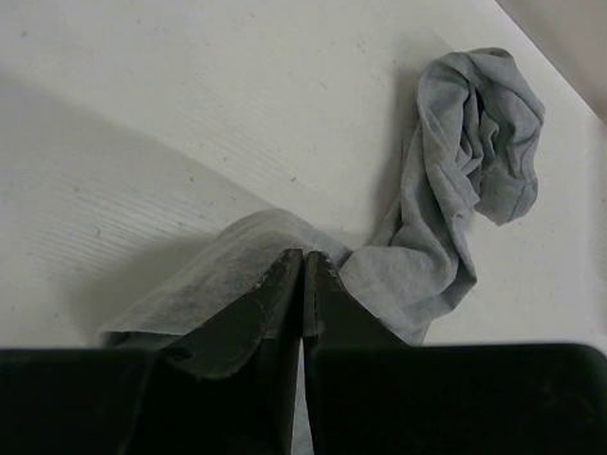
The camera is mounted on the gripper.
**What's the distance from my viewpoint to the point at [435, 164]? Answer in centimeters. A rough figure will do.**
39 centimeters.

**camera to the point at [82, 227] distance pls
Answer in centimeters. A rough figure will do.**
27 centimeters.

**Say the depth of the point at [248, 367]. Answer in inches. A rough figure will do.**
3 inches.

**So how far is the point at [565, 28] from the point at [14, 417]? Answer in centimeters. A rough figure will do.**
76 centimeters.

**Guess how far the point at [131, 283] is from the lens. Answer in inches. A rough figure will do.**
11 inches.

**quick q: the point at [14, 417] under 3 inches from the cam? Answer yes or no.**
Yes.

